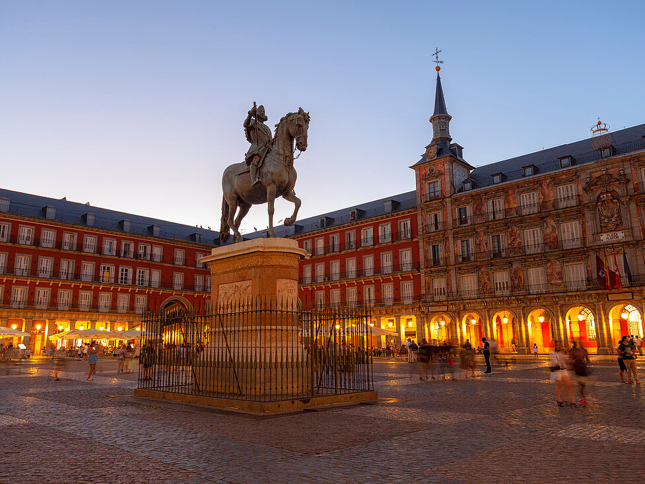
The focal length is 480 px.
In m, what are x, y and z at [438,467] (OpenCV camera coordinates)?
(1.12, 2.19, 4.69)

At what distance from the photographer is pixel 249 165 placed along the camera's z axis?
35.1ft

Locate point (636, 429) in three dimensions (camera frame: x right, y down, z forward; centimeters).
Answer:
(423, 253, 655)

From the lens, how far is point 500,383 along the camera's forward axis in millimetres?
13955

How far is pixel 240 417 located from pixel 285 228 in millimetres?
51261

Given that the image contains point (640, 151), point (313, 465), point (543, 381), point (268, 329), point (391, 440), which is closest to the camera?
point (313, 465)

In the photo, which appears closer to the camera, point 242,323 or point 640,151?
point 242,323

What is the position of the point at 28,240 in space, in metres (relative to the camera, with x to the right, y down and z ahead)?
(-24.52, -0.11, 40.23)

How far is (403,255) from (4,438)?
38588 mm

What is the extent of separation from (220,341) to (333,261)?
38.3 m

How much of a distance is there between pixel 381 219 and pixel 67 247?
91.6 feet

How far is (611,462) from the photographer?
483 cm

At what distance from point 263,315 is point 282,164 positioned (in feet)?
10.7

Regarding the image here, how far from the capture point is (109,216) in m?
47.6

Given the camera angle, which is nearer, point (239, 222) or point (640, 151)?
point (239, 222)

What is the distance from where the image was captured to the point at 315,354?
9507 mm

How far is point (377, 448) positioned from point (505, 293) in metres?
33.7

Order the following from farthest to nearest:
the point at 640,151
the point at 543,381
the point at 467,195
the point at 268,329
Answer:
the point at 467,195, the point at 640,151, the point at 543,381, the point at 268,329

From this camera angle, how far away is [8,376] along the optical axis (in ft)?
57.0

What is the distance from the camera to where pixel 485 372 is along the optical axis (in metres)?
18.7

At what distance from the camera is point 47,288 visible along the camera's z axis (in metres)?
40.7

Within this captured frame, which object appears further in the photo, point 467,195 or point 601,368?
point 467,195

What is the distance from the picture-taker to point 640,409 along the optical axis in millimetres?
8339
